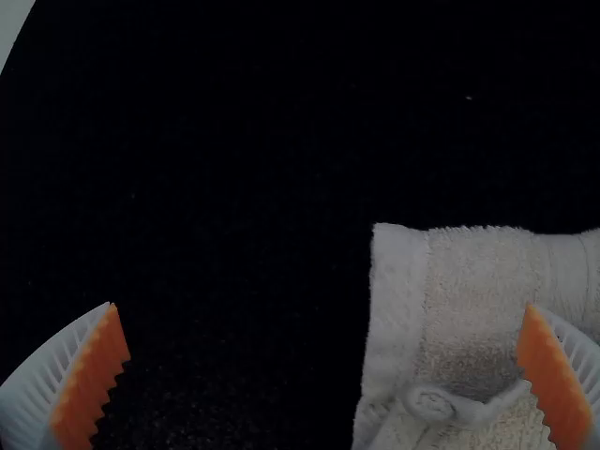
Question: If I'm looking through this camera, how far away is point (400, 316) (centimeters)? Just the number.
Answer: 17.0

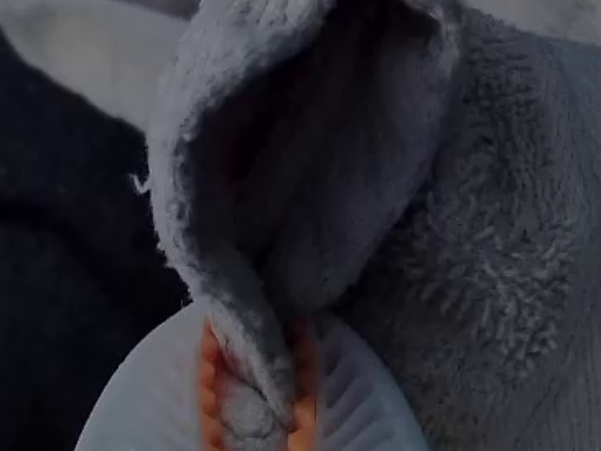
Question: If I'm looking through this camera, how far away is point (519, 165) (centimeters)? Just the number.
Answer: 14.6

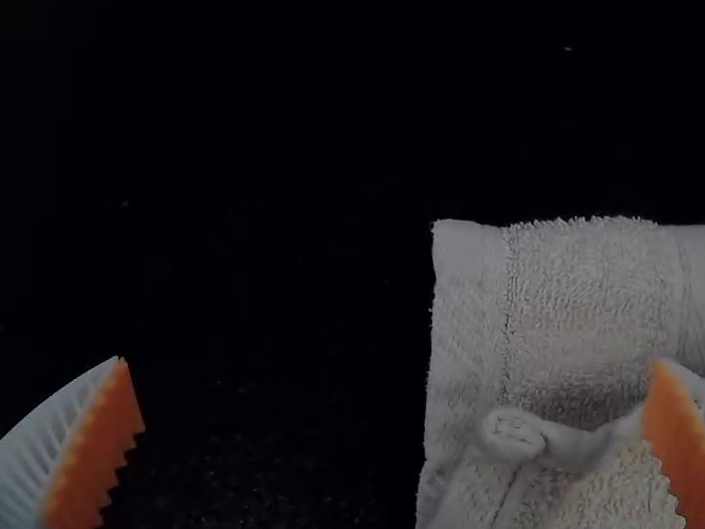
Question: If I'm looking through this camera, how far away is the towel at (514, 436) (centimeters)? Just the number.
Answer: 15.0

